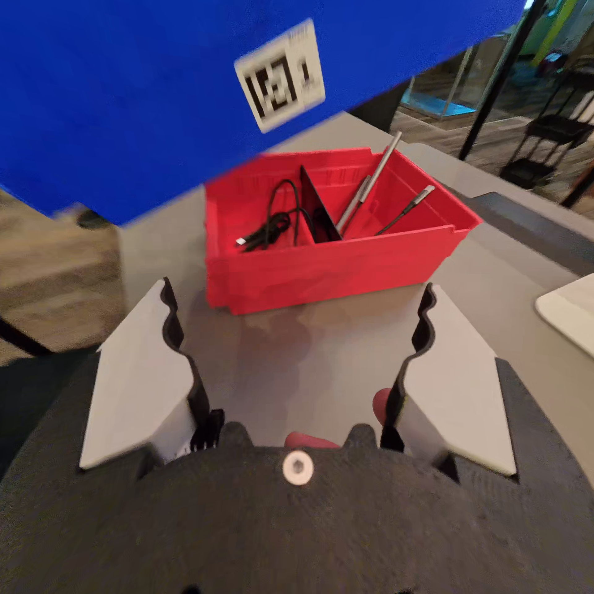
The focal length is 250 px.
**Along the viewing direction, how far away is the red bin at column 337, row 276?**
27.9 centimeters

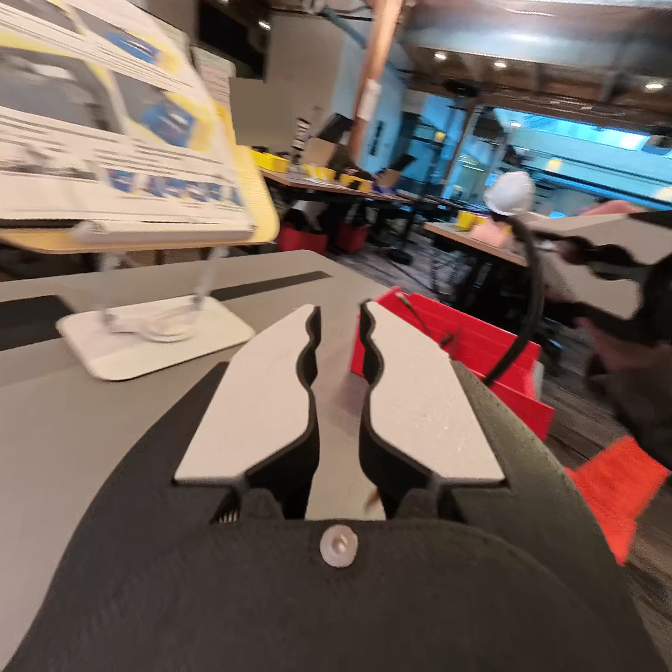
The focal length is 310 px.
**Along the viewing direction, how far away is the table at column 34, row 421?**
31.0 centimeters

